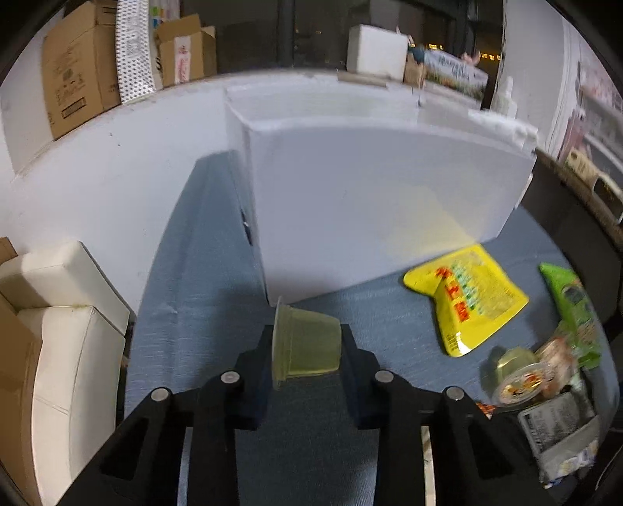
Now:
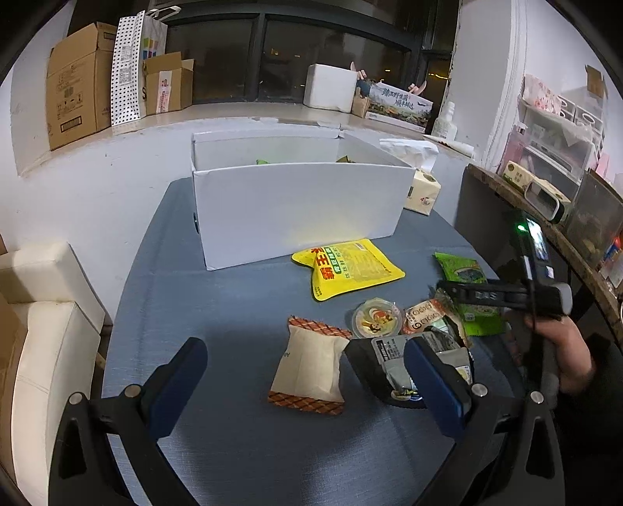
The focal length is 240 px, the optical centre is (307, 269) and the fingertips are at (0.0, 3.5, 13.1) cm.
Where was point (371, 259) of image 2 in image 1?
[493, 279]
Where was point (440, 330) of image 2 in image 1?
[577, 390]
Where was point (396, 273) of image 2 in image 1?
[519, 297]
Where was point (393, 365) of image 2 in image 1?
[551, 458]
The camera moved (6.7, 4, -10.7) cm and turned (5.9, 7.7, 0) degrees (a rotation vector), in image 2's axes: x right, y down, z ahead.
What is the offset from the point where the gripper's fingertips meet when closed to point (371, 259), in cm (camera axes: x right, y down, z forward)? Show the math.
Same point in image 1: (493, 279)
Lens distortion: too large to triangulate
Depth by eye: about 30.2 cm
Right of the camera: about 8.3 cm
Down from the camera: about -1.3 cm
From the fingertips = (right, down, depth) - fingertips = (8.3, -1.3, 30.2) - (0.0, 3.5, 13.1) = (8.3, -4.8, 17.1) cm
Would closing now pinch that exact spot? no
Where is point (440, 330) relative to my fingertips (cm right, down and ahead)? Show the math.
Same point in image 1: (577, 390)
Lens distortion: too large to triangulate
Depth by eye: about 17.9 cm
Right of the camera: about 11.5 cm
Down from the camera: about 5.2 cm
From the fingertips = (right, down, depth) - fingertips = (11.5, 5.2, 17.9) - (0.0, 3.5, 13.1) = (11.5, 1.7, 4.8) cm
Would closing now pinch that exact spot? no
